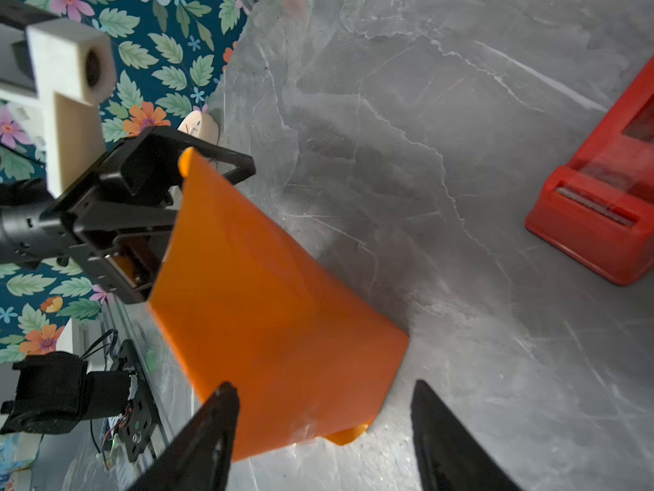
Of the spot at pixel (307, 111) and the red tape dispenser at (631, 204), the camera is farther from the spot at pixel (307, 111).
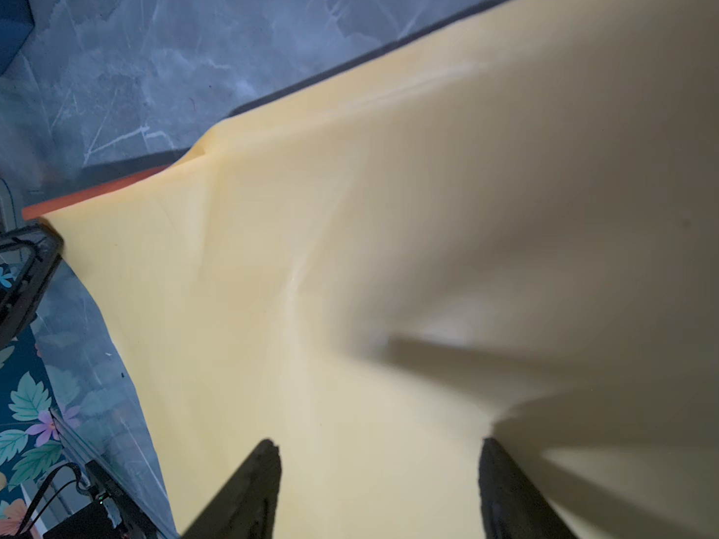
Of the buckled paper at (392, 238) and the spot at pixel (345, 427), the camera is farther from the spot at pixel (345, 427).
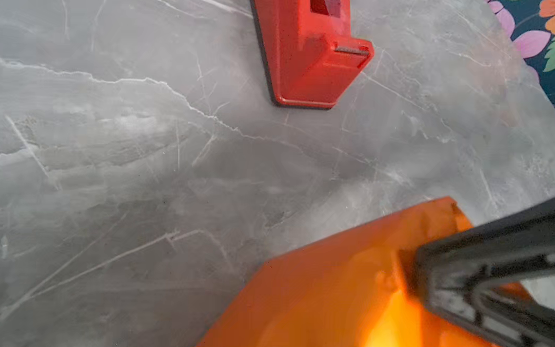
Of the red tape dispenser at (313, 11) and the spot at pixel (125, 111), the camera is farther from the red tape dispenser at (313, 11).
